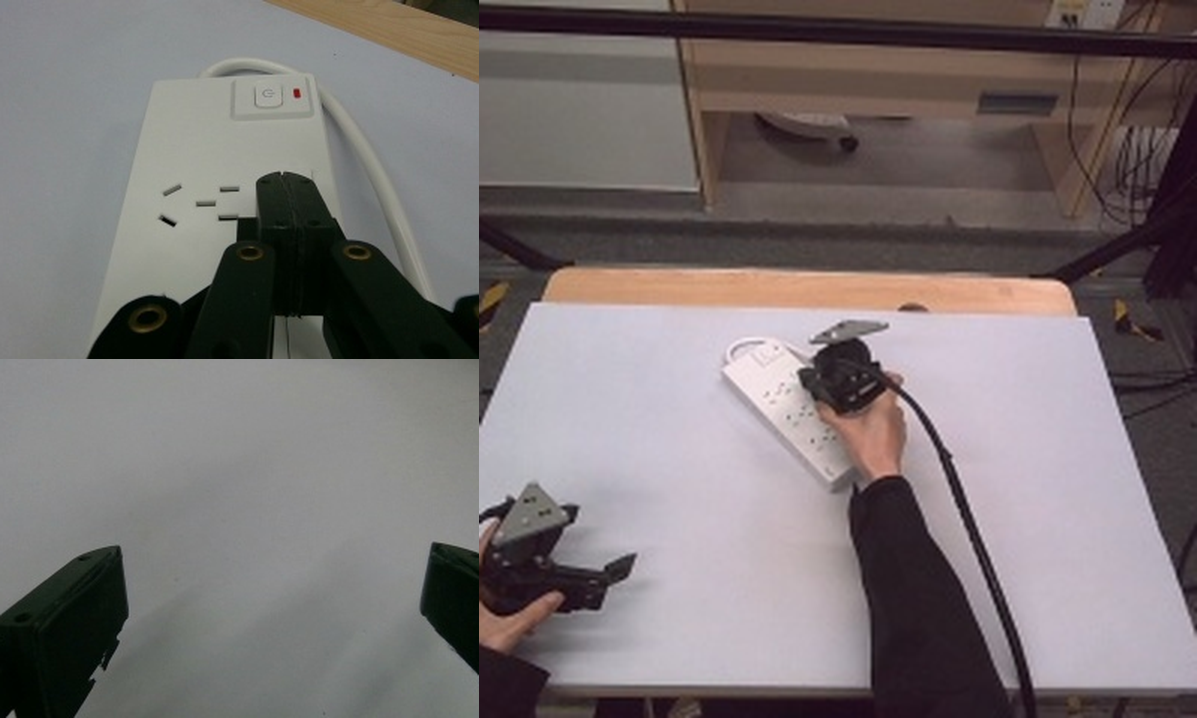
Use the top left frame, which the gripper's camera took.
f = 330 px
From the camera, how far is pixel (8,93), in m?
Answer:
roughly 0.218 meters
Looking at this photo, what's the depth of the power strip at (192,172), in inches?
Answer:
roughly 5.4 inches
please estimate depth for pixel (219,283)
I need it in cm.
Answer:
roughly 6.4 centimeters
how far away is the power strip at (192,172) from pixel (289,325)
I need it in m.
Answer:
roughly 0.075 meters
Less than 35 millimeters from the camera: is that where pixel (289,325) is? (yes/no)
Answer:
no
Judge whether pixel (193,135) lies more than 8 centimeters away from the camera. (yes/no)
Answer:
yes
